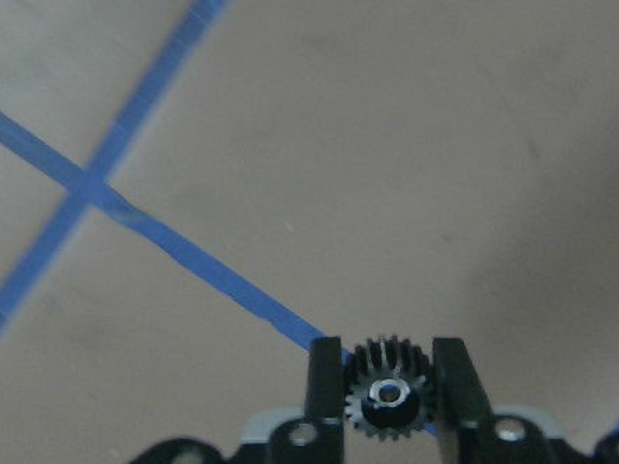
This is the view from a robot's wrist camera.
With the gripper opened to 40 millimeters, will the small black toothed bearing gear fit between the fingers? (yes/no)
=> Yes
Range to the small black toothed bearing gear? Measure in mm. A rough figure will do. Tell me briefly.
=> The small black toothed bearing gear sits 139 millimeters from the camera.
